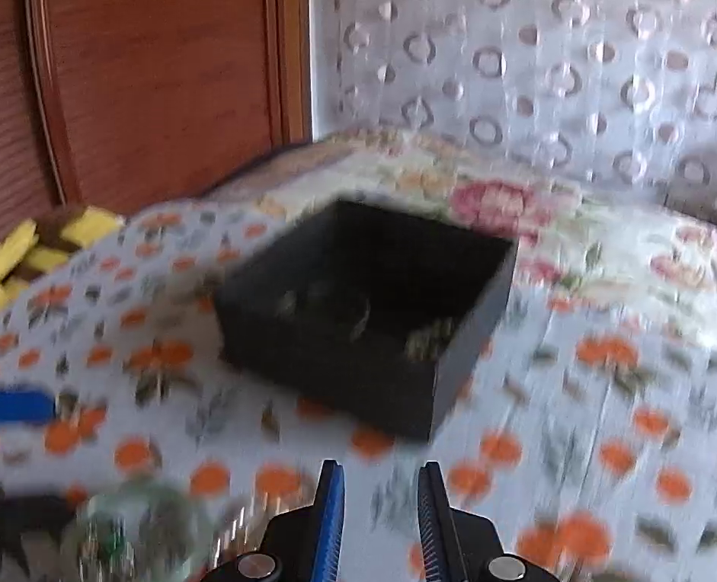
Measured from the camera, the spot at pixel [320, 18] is 206 centimeters away.
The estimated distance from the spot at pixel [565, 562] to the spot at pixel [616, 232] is 102 centimeters.
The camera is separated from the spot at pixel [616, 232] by 99 centimeters.
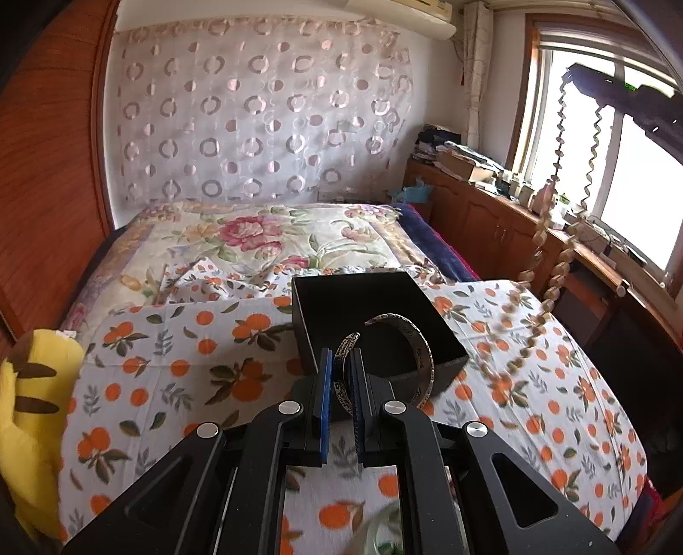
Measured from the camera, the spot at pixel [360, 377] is 9 centimeters away.
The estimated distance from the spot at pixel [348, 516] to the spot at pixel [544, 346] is 34 centimeters.
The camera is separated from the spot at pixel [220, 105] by 142 centimeters.
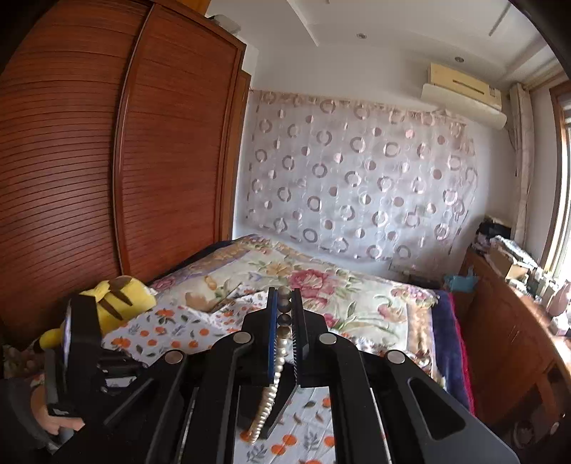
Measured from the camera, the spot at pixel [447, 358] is 65 centimeters away.
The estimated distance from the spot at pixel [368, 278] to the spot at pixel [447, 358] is 71 centimeters.
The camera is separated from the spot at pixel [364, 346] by 76 centimeters.
